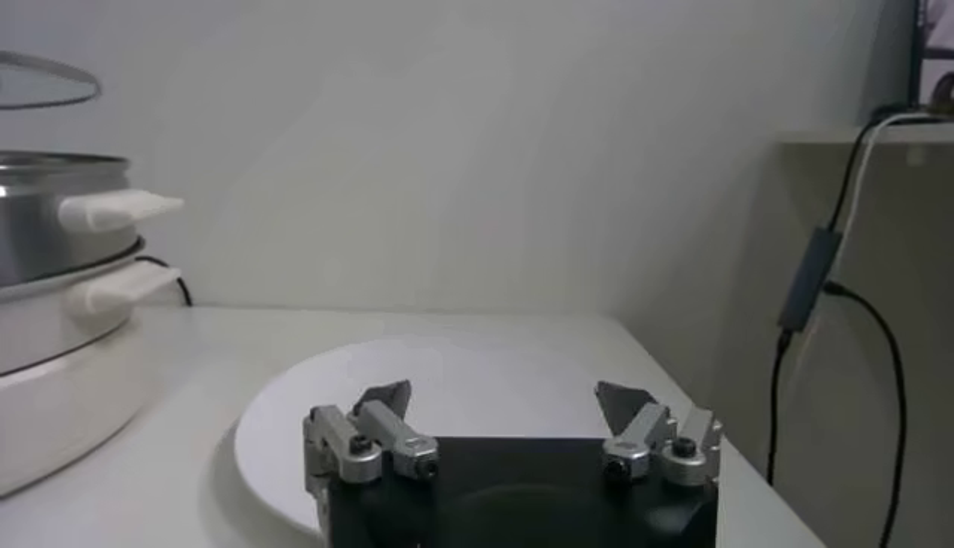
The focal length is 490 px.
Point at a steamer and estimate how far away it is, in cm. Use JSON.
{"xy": [52, 224], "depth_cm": 32.4}
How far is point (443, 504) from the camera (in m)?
0.131
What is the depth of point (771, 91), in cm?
67.1
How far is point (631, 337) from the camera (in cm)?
66.3
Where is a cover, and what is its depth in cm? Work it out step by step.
Position in the image: (45, 76)
Opposite edges: (50, 60), (50, 106)
Size in the image = 106 - 60 = 46 px
Real size ~ 5.7 cm
Depth = focal length * real size / size in the image = 490 * 5.7 / 46 = 60.7 cm
